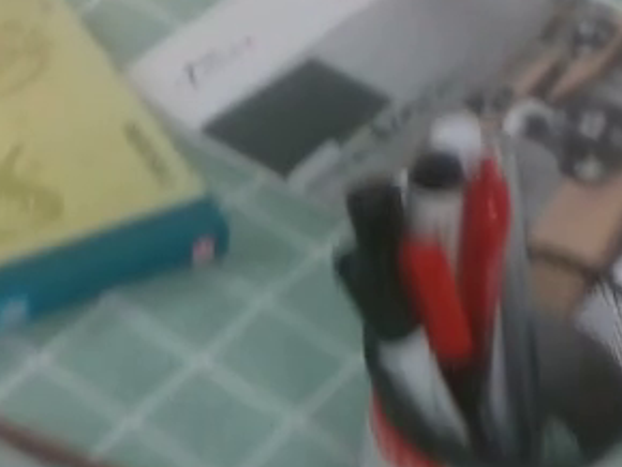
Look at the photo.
Seen from the camera, which is farther off, the pen at 517,356 or the spot at 204,84?

the spot at 204,84

More than 1000 millimetres between the camera and the spot at 97,174?

no

Order the spot at 282,223 and the spot at 494,236 by distance to the camera: which is closest?

the spot at 494,236

Report the depth value at the spot at 344,166. Roughly is fine.

around 586 millimetres

Depth of the spot at 314,129 from the viewer? Roughly is fine.

around 601 millimetres

